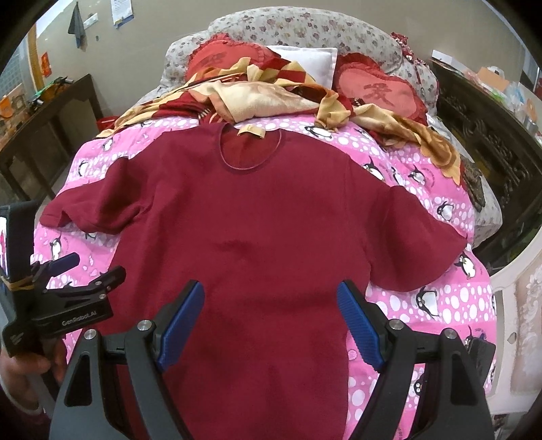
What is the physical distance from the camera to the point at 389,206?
241 mm

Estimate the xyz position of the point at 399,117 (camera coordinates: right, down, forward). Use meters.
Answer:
(0.322, -0.277, 0.399)

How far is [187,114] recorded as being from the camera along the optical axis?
36.9 cm

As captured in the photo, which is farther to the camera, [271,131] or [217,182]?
[271,131]

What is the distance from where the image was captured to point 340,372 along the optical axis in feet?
0.57

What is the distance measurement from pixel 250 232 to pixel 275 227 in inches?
1.17

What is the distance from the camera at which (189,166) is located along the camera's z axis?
0.958ft

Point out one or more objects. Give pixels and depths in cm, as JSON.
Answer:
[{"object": "red-and-cream blanket", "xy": [257, 91], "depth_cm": 34.2}]

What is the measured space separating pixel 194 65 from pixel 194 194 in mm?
710

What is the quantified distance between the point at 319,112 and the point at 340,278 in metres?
0.32

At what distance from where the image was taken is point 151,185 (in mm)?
298

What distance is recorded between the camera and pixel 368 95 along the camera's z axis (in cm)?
60.2

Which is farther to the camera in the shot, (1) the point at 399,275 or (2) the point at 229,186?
(2) the point at 229,186

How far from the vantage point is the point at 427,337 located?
0.06m

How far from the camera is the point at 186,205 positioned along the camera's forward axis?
0.27m

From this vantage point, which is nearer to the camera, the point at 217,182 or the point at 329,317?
the point at 329,317

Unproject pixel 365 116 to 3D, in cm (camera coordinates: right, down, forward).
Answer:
(22.1, -26.3, 40.8)

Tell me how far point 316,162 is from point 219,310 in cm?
23.2
